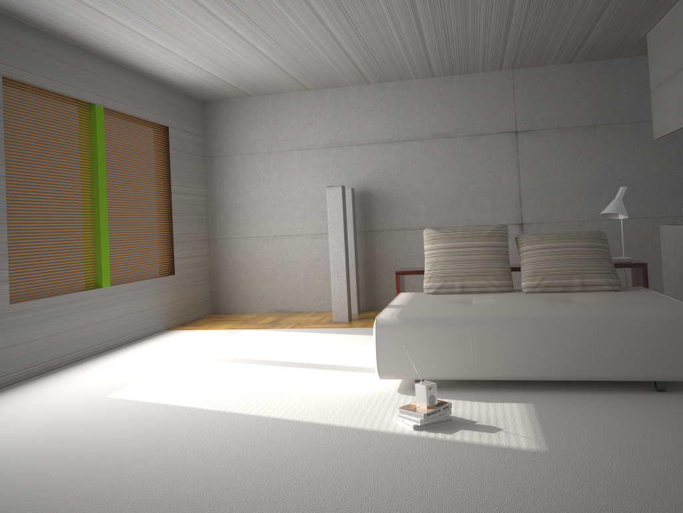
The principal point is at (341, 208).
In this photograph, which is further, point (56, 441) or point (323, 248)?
point (323, 248)

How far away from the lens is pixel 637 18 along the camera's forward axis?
6028 millimetres

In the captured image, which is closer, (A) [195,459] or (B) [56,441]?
(A) [195,459]

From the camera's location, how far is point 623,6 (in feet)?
18.6

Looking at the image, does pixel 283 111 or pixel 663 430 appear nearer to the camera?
pixel 663 430

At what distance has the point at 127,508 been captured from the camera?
2554mm

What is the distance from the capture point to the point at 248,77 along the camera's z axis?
7.57m

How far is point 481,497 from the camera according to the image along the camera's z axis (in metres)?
2.48

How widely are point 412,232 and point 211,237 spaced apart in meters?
2.98

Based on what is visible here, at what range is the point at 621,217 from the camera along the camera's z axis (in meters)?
5.55

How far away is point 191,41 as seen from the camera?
6.02 meters

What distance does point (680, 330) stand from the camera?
3.72m

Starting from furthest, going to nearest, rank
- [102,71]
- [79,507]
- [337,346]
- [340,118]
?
[340,118]
[102,71]
[337,346]
[79,507]

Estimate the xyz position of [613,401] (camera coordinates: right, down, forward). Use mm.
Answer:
(1689, 1194, 3663)

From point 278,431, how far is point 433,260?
2.49 metres

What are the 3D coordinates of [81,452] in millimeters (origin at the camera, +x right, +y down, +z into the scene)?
(-1436, 1342, 3258)

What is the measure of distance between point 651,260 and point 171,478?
6607mm

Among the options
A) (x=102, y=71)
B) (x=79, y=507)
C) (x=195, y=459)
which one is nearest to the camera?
(x=79, y=507)

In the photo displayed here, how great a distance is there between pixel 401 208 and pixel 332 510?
5.88 metres

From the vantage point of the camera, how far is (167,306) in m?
7.44

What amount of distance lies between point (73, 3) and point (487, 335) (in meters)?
4.23

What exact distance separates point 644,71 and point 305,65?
430cm

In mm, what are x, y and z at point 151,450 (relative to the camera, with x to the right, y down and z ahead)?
(-1041, 1321, 3234)
